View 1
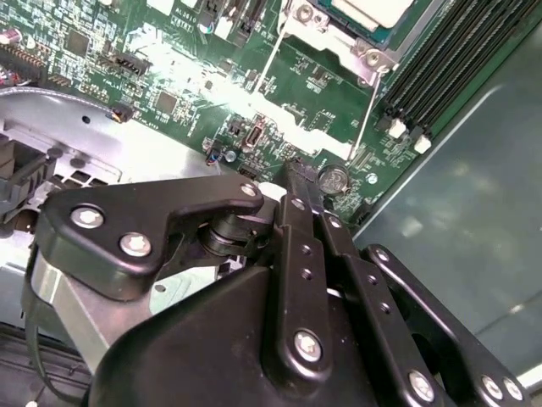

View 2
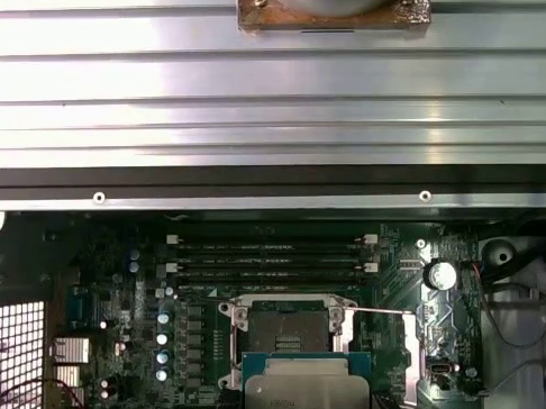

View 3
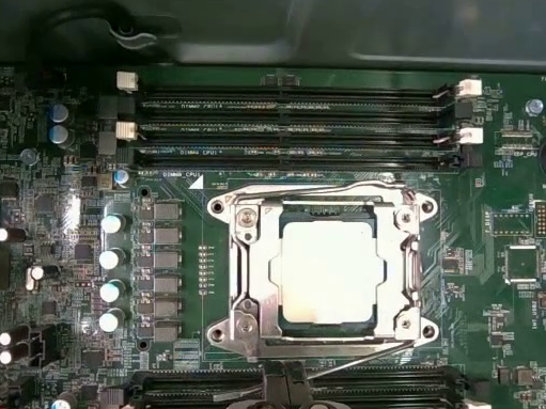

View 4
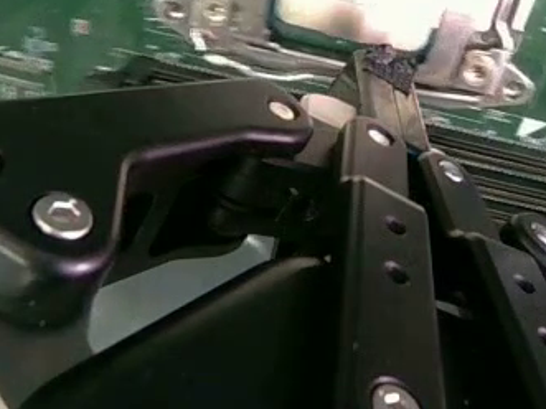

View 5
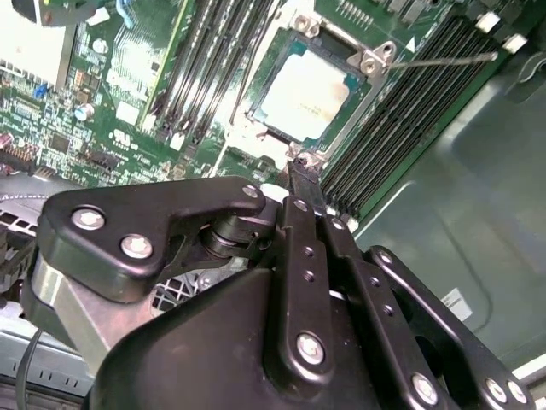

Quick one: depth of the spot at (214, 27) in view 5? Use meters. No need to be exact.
about 0.19 meters
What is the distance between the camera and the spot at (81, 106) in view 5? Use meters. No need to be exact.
about 0.22 meters
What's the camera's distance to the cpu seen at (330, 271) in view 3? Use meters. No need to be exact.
about 0.18 meters
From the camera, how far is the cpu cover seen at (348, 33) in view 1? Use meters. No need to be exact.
about 0.18 meters
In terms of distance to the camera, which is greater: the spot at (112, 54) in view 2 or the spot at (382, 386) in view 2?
the spot at (112, 54) in view 2
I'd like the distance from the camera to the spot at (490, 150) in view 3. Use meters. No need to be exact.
about 0.20 meters
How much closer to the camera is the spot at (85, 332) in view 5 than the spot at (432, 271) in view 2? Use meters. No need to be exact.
0.26 meters
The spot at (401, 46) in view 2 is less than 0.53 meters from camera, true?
yes
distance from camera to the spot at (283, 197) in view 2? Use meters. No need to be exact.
about 0.19 meters
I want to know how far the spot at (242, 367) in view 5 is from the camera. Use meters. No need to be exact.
about 0.06 meters
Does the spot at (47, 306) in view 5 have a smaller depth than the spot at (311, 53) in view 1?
yes
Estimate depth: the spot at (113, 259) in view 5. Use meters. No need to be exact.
about 0.06 meters
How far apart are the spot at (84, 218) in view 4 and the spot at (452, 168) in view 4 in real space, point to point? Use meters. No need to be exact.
about 0.07 meters
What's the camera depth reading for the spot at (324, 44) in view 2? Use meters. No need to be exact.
about 0.37 meters
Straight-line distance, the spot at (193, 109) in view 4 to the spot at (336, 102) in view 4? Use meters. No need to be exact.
about 0.04 meters
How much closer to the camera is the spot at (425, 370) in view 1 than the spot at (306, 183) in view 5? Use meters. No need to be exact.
0.08 meters
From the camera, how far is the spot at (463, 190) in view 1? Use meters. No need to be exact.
about 0.18 meters
